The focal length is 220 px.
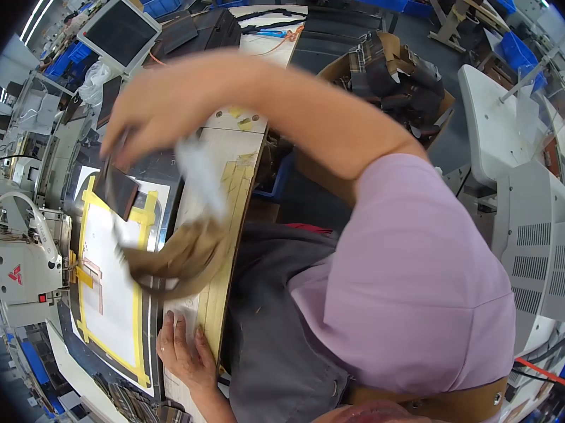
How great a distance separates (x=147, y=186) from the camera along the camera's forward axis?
313 millimetres

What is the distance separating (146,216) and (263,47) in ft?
1.25

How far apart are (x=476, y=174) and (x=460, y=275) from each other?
0.54 metres

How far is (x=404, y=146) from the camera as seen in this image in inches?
8.01

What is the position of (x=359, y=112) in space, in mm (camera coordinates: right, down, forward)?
(69, -91, 174)

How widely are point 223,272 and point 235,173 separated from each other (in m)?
0.15

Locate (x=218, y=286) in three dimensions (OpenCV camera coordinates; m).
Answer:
(-0.098, 0.113, 0.305)

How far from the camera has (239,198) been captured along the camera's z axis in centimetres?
31.8

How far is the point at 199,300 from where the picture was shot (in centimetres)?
30.6

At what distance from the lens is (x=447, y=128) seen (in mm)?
1033

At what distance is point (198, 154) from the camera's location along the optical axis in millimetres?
335

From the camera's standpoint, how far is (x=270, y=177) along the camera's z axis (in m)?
0.98

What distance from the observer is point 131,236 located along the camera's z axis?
12.08 inches

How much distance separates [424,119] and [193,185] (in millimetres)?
652

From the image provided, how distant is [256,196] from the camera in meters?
1.04

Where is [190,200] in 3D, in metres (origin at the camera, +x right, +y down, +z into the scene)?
(-0.147, -0.017, 0.323)
